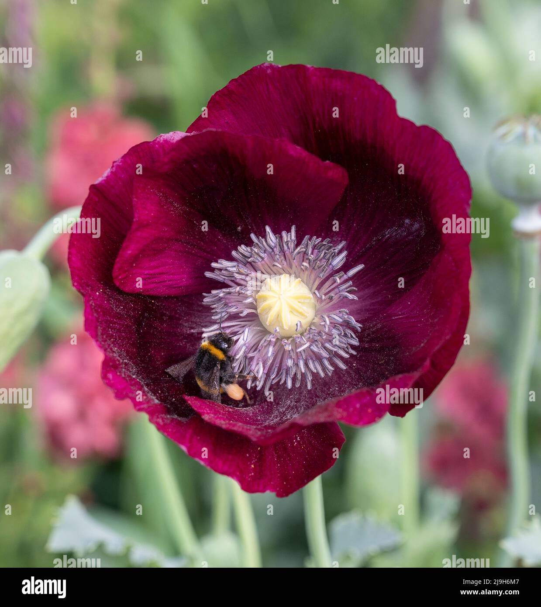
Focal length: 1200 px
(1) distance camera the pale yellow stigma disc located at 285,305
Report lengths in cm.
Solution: ~30.6 cm.
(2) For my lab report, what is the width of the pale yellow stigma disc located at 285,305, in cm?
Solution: ~1.5 cm.
